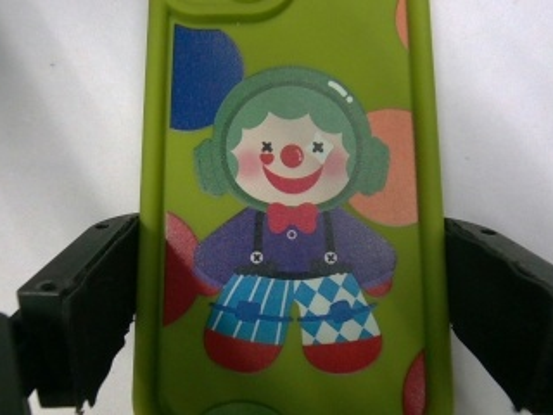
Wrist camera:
**Check which of the spot at pixel x=330, y=279 and the spot at pixel x=484, y=26 is farther from the camera.**
Given the spot at pixel x=330, y=279 and the spot at pixel x=484, y=26, the farther one from the lens is the spot at pixel x=484, y=26.

**Tell me the distance from the camera to the spot at pixel x=453, y=331. (Unit: millimeters)**
The spot at pixel x=453, y=331 appears at a camera distance of 84 mm.

**How far off is the spot at pixel x=190, y=61 from whoever took this picture? (Unit: millimeters)**
Along the camera's viewing axis, the spot at pixel x=190, y=61 is 90 mm out.

**Need depth of the spot at pixel x=208, y=376 from the camera. (Unit: millimeters)**
The camera sees the spot at pixel x=208, y=376 at a depth of 80 mm.

**How far does the camera sit from the spot at pixel x=413, y=203? (Unit: millimeters)**
The estimated depth of the spot at pixel x=413, y=203 from the camera is 87 mm.

**how far away is the spot at pixel x=208, y=376 from the spot at pixel x=413, y=203
(Unit: millimeters)**
From the spot at pixel x=413, y=203 to the spot at pixel x=208, y=376 it is 59 mm.

